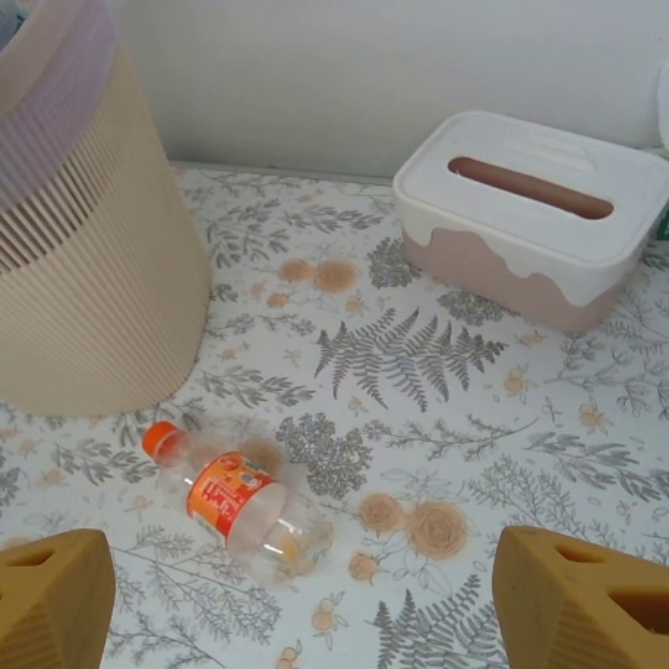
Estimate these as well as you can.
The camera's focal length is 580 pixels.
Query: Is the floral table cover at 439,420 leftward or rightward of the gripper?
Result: I'd say right.
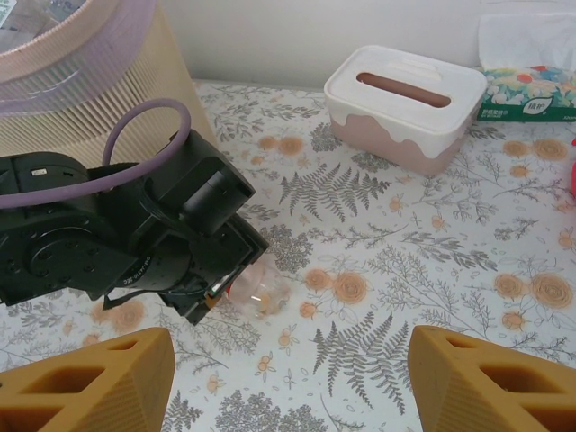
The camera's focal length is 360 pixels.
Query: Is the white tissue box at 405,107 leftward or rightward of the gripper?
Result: I'd say right.
